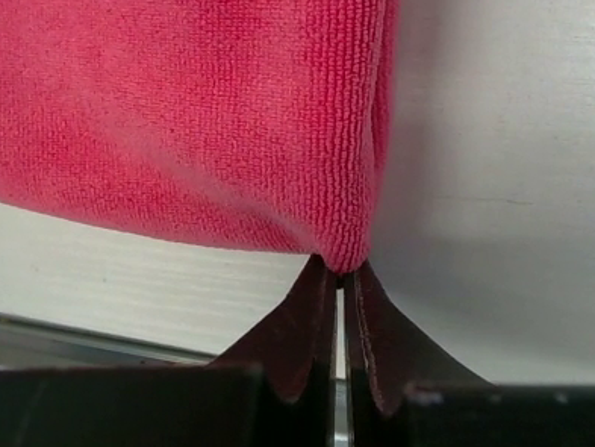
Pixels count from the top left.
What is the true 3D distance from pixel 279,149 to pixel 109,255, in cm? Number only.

8.1

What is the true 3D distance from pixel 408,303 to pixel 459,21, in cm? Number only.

7.4

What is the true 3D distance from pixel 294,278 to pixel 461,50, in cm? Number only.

7.6

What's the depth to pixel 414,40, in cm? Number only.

12.1

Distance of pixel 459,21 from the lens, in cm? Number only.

11.7

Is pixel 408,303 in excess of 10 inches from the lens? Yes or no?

No

